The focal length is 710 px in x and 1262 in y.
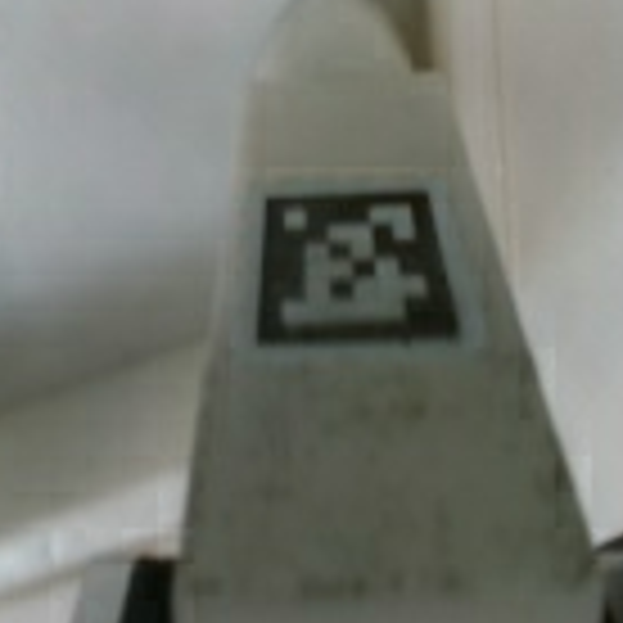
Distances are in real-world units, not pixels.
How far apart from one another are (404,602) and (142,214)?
0.311ft

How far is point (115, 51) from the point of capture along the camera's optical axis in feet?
0.435

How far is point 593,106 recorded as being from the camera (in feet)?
0.360

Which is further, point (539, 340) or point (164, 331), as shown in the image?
point (164, 331)

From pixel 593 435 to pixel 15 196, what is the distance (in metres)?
0.112

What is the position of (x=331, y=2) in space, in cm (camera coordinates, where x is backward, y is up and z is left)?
(-12.8, 3.2, -0.4)

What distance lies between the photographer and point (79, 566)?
13.4 centimetres

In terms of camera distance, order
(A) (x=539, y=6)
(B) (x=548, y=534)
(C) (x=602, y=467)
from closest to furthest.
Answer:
(B) (x=548, y=534) < (A) (x=539, y=6) < (C) (x=602, y=467)

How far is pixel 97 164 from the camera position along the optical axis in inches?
5.46

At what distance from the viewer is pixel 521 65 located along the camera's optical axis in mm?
108

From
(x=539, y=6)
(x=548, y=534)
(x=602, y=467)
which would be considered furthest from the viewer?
(x=602, y=467)

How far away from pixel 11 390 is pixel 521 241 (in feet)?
0.346

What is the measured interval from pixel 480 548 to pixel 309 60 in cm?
7.5

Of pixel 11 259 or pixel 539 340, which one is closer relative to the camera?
pixel 539 340

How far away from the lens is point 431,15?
0.126m

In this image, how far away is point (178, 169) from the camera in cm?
13.9

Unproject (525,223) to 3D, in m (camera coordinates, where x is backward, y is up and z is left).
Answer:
(-0.115, 0.008, -0.035)

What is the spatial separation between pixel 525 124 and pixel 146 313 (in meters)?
0.079

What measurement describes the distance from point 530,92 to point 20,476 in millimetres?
102

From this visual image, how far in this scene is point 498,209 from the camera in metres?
0.115

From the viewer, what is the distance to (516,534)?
0.063 metres

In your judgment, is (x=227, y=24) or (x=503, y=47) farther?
(x=227, y=24)

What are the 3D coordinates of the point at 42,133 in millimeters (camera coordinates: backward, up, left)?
(-137, 19, 52)
